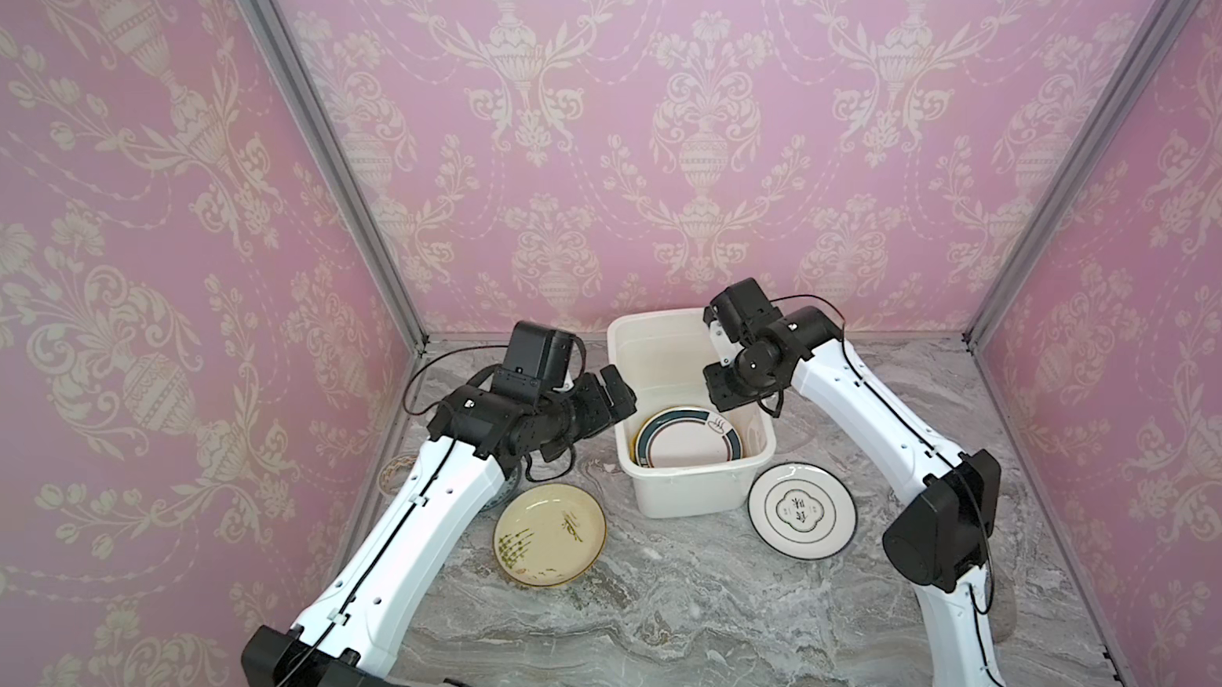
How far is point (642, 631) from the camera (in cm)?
85.5
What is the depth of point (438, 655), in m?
0.84
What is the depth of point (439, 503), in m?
0.46
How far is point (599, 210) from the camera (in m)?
1.04
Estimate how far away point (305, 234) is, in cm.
90.5
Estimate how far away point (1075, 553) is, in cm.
98.1
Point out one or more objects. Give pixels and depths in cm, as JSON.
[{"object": "cream plate bamboo pattern", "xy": [546, 534], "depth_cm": 94.6}]
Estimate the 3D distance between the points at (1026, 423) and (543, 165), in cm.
101.1
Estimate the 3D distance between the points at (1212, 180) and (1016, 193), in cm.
29.2
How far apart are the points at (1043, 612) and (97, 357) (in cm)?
121.9
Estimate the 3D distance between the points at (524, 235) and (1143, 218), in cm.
98.6
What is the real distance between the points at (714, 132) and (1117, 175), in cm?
62.3
